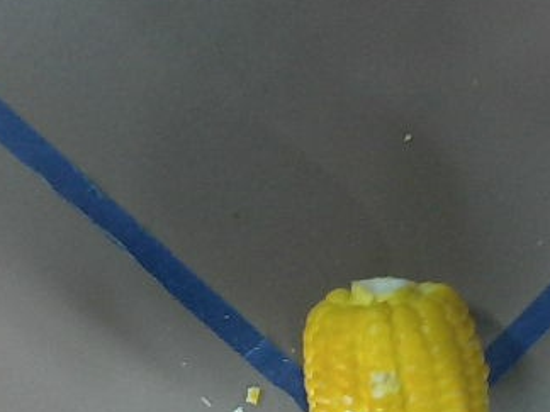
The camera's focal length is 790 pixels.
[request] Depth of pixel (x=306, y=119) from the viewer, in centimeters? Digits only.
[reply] 24.2
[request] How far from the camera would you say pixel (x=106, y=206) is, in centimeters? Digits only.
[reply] 24.8
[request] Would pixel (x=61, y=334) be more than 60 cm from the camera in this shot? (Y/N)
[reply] N
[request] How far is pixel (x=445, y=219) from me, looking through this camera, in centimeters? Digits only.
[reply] 24.1
